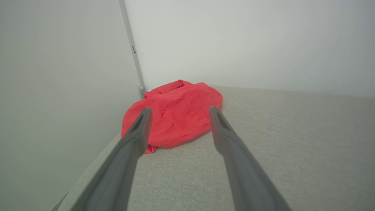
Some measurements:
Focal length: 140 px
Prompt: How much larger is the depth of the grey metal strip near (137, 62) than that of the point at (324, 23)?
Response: 29.9 centimeters

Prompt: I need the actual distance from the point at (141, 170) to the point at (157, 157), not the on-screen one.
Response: 3.5 centimeters

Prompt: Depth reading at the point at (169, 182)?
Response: 22.6 centimeters

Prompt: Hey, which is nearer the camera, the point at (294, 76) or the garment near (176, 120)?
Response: the garment near (176, 120)

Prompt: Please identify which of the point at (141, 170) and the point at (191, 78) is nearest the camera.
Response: the point at (141, 170)

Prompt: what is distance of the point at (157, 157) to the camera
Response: 27.0 centimeters

